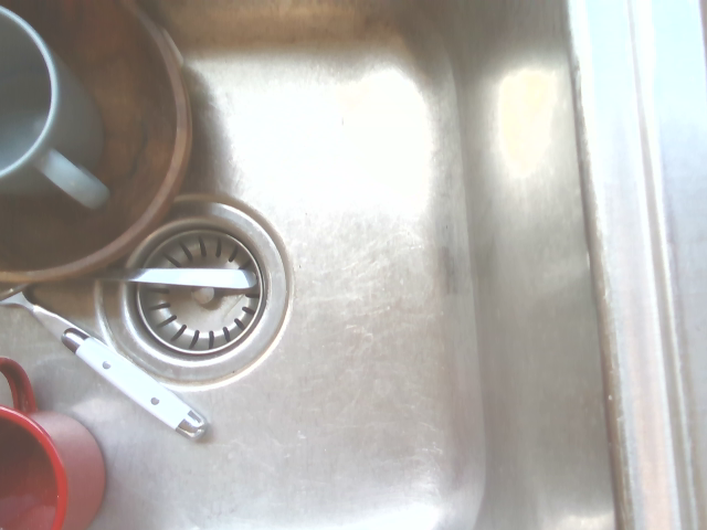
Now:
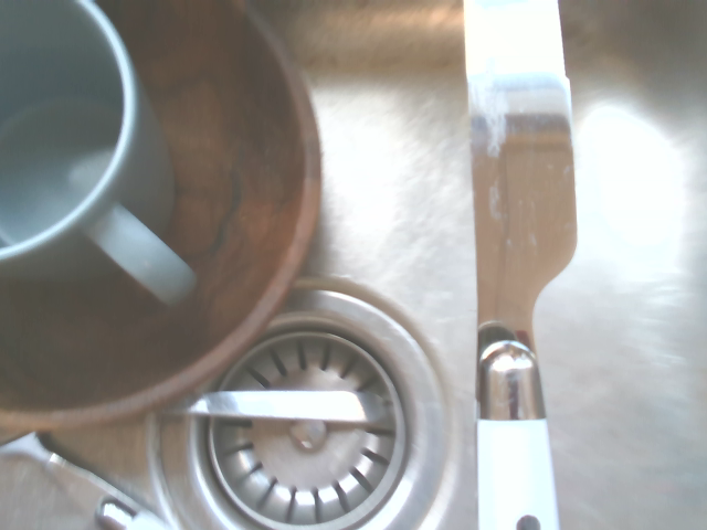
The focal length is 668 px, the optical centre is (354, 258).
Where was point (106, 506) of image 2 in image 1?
[67, 333]
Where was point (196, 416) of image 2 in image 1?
[125, 283]
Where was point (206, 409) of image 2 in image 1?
[132, 278]
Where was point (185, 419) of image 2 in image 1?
[118, 284]
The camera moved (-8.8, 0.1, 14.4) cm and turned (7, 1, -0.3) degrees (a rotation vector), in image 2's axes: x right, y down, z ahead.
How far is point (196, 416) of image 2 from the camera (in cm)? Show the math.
In image 1: (125, 283)
Lens distortion: small
With the camera's turn undone = (125, 283) rotated by (-7, -1, 0.3) degrees = (109, 365)
Disparity in x = 109 − 196 = -87 px
Pixels from centre = 109 − 354 = -245 px
Depth = (focal length × move right − pixels from centre × move ahead) ÷ disparity = (668 × (-8.8) − (-245) × 14.4) ÷ (-87) = (-5878.4 − (-3528)) ÷ (-87) = -2350.4 ÷ (-87) = 27.0 cm
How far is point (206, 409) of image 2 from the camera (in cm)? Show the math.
In image 1: (132, 278)
Lens distortion: small
With the camera's turn undone = (132, 278) rotated by (-7, -1, 0.3) degrees = (116, 360)
Disparity in x = 116 − 206 = -90 px
Pixels from centre = 116 − 354 = -238 px
Depth = (focal length × move right − pixels from centre × move ahead) ÷ disparity = (668 × (-8.8) − (-238) × 14.4) ÷ (-90) = (-5878.4 − (-3427.2)) ÷ (-90) = -2451.2 ÷ (-90) = 27.2 cm
